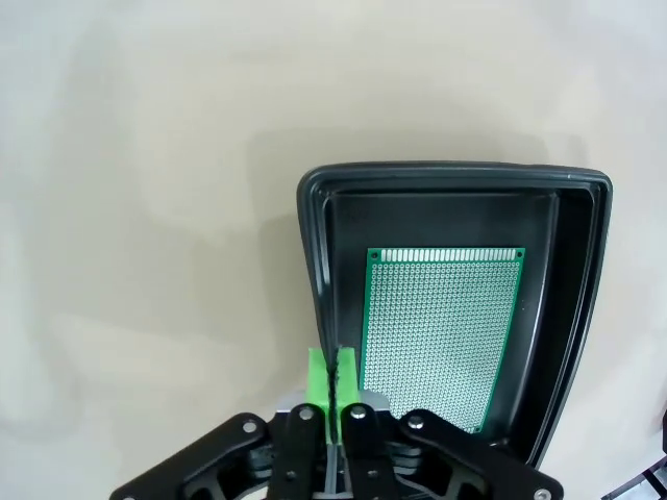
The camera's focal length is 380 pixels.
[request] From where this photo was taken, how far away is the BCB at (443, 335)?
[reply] Approx. 16.7 cm
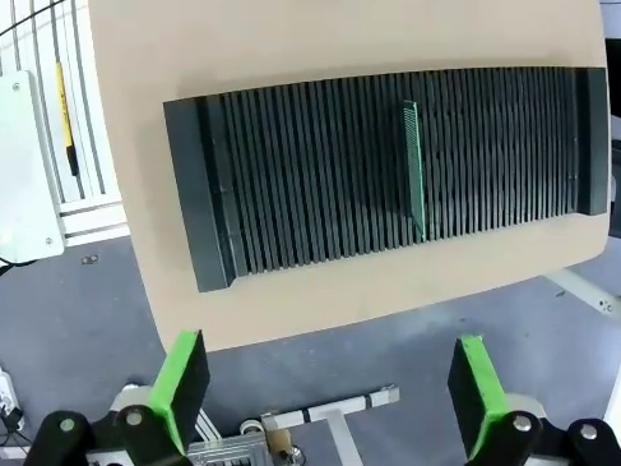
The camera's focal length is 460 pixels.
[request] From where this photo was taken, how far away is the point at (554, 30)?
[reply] Approx. 45.4 cm
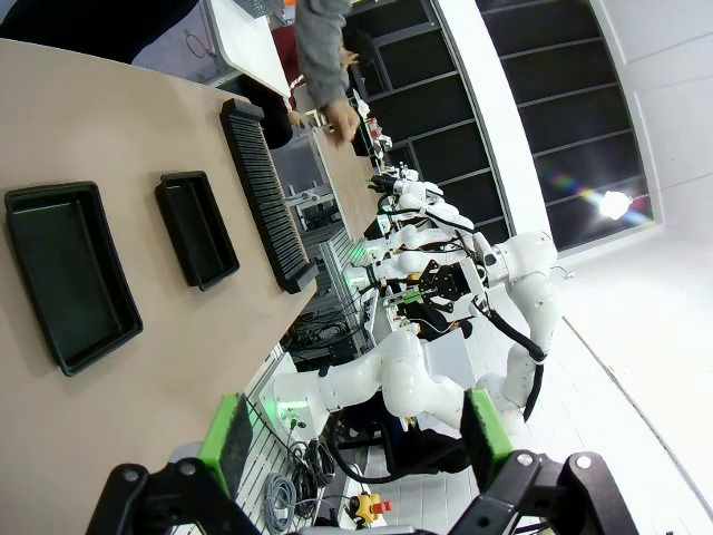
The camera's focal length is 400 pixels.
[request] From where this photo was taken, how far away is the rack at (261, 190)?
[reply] Approx. 93.2 cm
